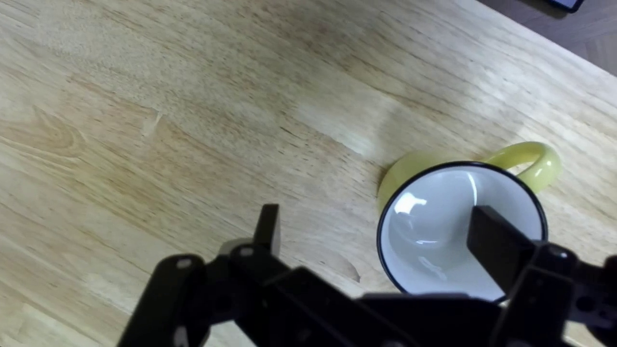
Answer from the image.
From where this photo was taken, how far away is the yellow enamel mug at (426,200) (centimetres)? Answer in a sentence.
As far as I can tell, the yellow enamel mug at (426,200) is 28.6 centimeters from the camera.

